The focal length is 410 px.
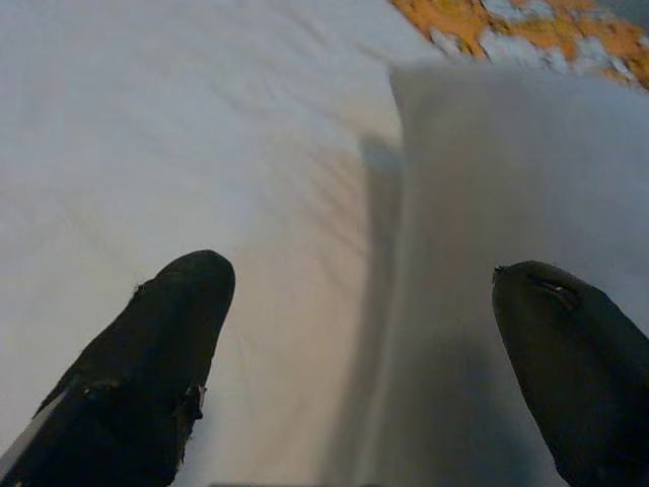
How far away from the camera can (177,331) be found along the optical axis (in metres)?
0.071

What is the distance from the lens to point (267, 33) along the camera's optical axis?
20.08 inches

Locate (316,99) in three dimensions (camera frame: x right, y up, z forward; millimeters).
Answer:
(-12, 154, 435)

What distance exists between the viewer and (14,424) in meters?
0.184

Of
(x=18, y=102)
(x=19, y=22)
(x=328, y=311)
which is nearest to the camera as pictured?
(x=328, y=311)

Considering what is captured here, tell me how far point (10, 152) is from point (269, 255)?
7.60 inches

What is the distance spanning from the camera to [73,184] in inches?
10.98

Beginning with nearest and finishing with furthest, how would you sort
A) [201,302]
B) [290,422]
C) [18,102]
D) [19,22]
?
[201,302] → [290,422] → [18,102] → [19,22]

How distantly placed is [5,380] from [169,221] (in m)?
0.125

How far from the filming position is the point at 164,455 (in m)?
0.068

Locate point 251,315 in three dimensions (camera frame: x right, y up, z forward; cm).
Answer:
(-4.5, -4.1, 24.6)

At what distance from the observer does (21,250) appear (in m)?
0.238

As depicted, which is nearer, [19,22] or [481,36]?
[19,22]

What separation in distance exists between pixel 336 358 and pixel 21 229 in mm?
203

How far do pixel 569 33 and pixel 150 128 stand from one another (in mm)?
854

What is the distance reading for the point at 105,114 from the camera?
1.098 feet

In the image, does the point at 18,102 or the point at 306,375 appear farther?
the point at 18,102

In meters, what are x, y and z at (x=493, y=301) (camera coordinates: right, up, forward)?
(0.042, -0.014, 0.105)

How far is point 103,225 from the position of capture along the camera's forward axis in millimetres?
263

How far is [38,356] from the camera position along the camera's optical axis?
0.669 feet

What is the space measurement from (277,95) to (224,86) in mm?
53

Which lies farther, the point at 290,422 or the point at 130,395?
the point at 290,422
